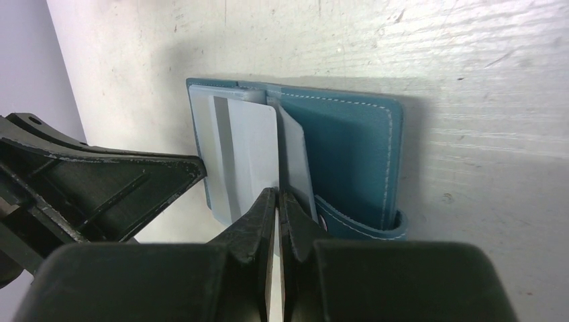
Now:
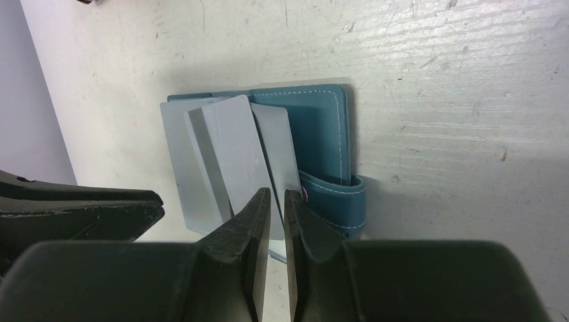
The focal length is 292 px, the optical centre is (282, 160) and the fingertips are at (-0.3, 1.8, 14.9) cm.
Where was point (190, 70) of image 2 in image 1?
[210, 66]
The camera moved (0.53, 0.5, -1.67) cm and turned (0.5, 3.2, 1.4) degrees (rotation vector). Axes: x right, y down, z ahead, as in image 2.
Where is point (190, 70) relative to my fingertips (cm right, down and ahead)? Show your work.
Same point in image 1: (210, 66)
Lens distortion: small
Without the rotation = (210, 66) rotated by (-0.5, -3.2, -1.4) degrees = (190, 69)
Parallax in y = 69 - 70 = -1 px, too small to triangulate
Depth: about 20.3 cm
Right of the camera = (x - centre x) * depth / focal length = (190 - 282) * 20.3 / 292 = -6.4 cm
Down from the camera = (y - centre y) * depth / focal length = (70 - 160) * 20.3 / 292 = -6.3 cm
From the fingertips = (right, down, depth) - fingertips = (-6.4, -6.3, 20.3) - (-0.3, 1.8, 14.9) = (-6.1, -8.1, 5.4) cm
Between the fingers? no
